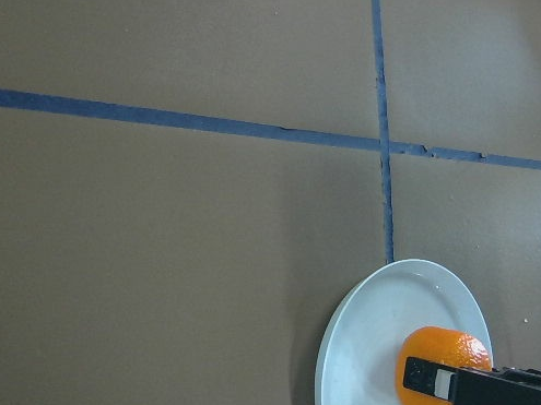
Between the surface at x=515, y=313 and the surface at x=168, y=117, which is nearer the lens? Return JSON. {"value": "surface at x=168, y=117"}
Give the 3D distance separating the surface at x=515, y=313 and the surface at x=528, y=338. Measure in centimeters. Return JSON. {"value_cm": 3.3}
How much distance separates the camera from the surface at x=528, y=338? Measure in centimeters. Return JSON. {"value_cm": 50.5}
